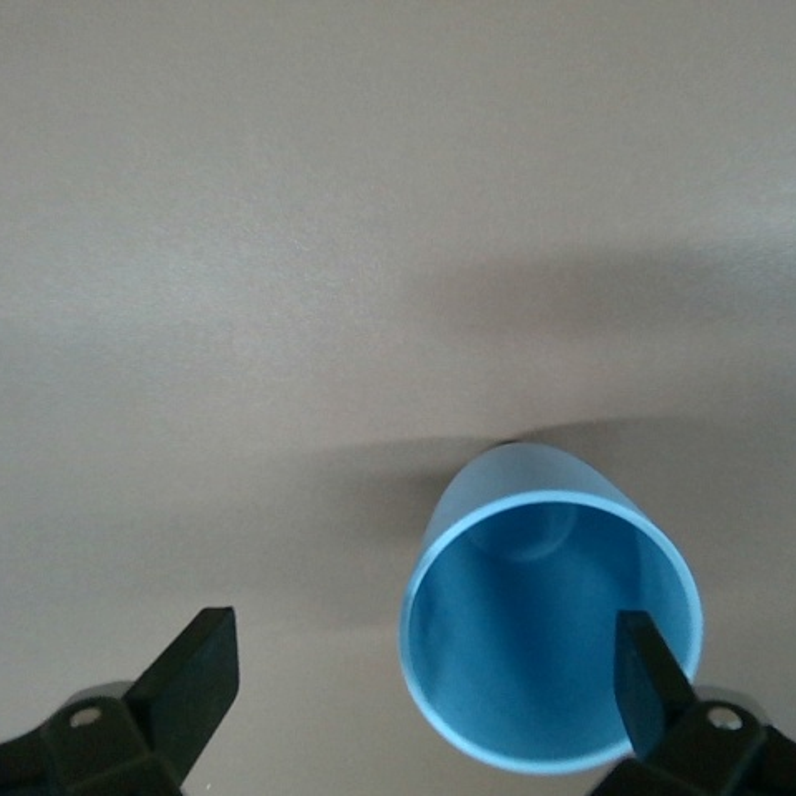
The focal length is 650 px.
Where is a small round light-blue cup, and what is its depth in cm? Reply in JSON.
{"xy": [536, 551], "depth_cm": 26.1}
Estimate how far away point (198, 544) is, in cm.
26.3
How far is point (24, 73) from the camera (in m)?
0.230
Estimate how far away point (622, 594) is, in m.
0.208
